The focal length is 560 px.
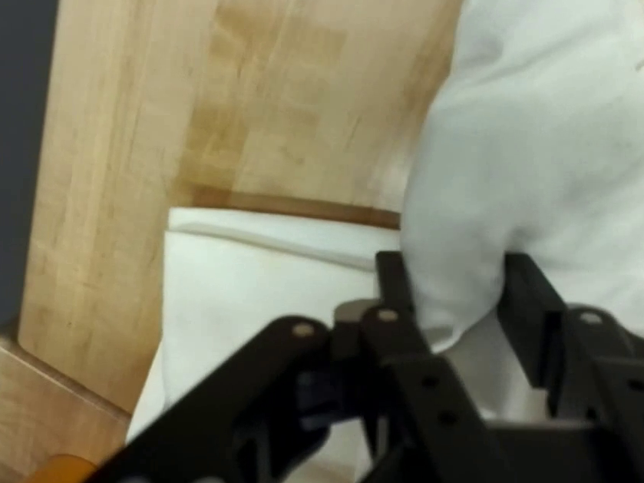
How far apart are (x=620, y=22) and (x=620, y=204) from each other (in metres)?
0.054

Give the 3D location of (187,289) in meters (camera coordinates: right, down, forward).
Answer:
(-0.060, 0.022, 0.256)

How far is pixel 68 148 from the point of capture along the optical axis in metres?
0.279

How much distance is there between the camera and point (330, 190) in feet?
0.751

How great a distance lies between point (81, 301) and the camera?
0.312 meters

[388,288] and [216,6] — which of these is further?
[216,6]

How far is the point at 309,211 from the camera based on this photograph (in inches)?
9.30

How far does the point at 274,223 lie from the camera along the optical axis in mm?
237

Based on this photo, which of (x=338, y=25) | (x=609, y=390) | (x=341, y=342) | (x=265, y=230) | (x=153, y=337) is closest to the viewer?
(x=609, y=390)

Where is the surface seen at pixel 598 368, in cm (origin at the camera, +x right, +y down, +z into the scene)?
(4.9, 2.3, 9.8)

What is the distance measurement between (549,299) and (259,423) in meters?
0.078

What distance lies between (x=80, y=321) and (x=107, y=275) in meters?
0.040

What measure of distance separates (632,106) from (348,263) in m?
0.116

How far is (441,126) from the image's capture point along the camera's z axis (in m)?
0.164

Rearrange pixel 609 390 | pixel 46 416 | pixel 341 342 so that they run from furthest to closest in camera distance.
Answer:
pixel 46 416 → pixel 341 342 → pixel 609 390

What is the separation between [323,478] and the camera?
0.268m

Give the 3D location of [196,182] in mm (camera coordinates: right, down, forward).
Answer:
(-56, -26, 255)

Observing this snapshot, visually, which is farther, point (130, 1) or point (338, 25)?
point (130, 1)

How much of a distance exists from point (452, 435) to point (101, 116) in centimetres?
23.5

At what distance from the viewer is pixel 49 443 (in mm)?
363

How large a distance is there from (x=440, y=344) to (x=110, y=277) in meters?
0.190

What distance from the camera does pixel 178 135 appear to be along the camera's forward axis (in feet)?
0.822
